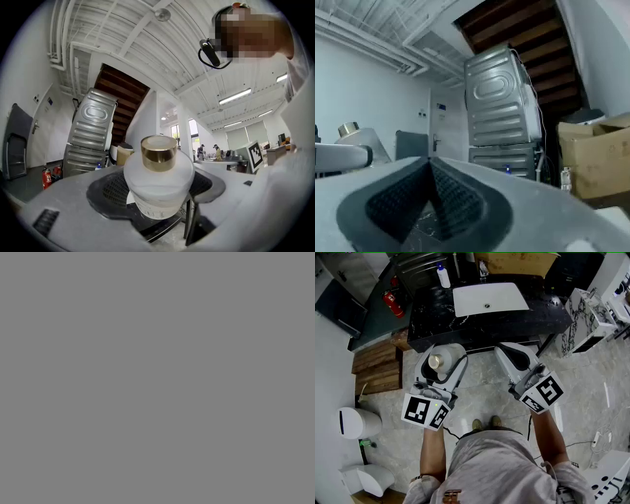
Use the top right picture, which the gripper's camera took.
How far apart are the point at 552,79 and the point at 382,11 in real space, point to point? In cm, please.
Roughly 277.6 cm.

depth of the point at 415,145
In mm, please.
The point at 415,145 sits about 2329 mm away.

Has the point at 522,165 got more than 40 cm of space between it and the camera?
Yep.

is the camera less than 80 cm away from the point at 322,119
Nope.

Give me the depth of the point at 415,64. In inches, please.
The camera is 88.9 in from the point at 415,64.

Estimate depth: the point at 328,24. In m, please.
Close to 0.903 m.

